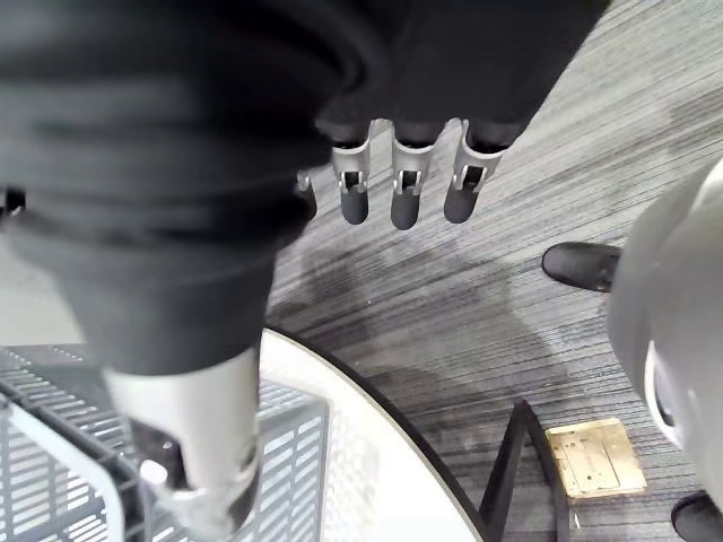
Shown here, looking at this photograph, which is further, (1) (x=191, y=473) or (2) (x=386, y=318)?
(2) (x=386, y=318)

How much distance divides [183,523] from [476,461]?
616 millimetres

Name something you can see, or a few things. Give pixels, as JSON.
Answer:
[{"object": "basket", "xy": [284, 452]}]

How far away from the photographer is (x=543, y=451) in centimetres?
52.8

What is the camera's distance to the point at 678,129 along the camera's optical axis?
47.5cm

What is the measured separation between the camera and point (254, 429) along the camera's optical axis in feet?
0.277

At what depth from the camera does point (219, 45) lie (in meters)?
0.043

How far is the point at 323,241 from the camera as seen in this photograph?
2.467 ft

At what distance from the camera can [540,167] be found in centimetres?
55.6

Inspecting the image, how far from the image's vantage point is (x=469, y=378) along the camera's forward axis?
59.9 centimetres

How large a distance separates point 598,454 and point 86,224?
2.215 ft

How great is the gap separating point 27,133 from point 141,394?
0.044 m

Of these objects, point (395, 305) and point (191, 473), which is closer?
point (191, 473)

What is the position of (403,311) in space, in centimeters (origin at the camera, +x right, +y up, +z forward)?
(9.8, -5.4, 65.9)

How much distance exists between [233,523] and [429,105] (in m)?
0.118

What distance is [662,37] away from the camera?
486 mm

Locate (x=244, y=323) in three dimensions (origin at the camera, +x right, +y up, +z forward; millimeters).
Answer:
(-21, -8, 64)

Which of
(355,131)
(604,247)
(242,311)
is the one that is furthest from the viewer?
(604,247)
